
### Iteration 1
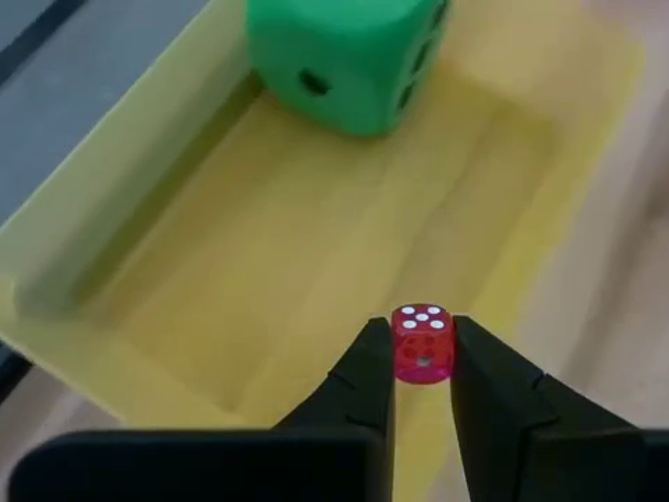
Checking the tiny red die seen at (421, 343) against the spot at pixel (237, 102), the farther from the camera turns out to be the spot at pixel (237, 102).
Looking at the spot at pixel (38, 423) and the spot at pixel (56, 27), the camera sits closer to the spot at pixel (38, 423).
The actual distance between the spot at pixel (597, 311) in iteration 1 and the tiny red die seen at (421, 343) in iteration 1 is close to 18 cm.

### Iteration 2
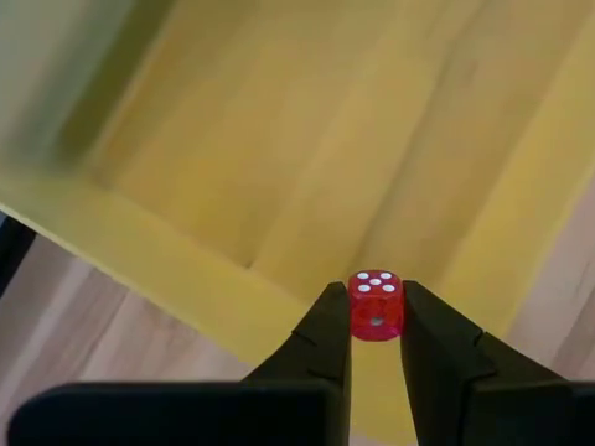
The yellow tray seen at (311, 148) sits 18 cm from the camera.
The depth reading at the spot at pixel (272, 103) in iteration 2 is 19 cm.

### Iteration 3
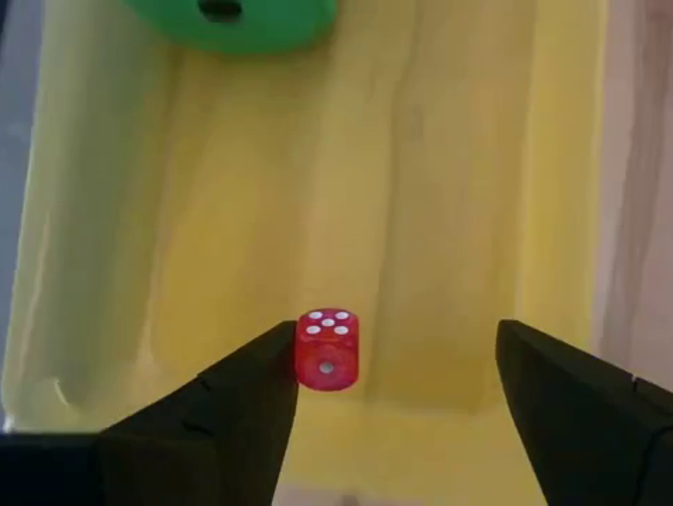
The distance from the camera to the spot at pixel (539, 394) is 8 cm.
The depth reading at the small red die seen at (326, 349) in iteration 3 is 10 cm.
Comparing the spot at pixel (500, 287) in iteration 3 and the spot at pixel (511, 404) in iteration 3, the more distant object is the spot at pixel (500, 287) in iteration 3.
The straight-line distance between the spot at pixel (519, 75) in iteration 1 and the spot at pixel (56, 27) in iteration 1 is 148 cm.
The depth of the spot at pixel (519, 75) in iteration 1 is 27 cm.
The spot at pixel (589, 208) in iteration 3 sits 18 cm from the camera.
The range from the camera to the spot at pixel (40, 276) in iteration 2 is 20 cm.
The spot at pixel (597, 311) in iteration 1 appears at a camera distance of 23 cm.
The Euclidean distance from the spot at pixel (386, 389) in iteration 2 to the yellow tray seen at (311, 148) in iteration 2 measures 11 cm.
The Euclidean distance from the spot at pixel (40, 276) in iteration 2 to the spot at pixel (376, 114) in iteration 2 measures 17 cm.
